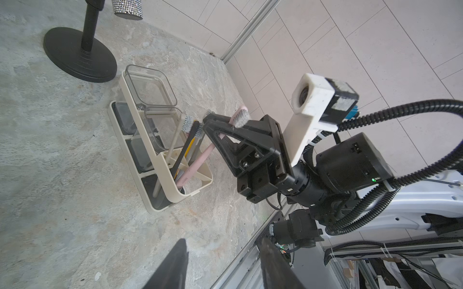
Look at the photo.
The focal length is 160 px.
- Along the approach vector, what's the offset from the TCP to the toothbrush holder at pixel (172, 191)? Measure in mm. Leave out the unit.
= 128
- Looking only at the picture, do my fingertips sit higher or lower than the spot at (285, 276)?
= Higher
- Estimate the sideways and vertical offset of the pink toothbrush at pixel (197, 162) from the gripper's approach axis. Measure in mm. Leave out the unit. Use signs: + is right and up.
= -41, -37
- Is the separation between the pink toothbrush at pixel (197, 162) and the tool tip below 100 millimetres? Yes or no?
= No
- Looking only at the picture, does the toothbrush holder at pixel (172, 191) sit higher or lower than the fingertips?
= Higher
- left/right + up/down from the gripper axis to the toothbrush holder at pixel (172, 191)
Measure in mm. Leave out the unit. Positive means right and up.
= -78, -70
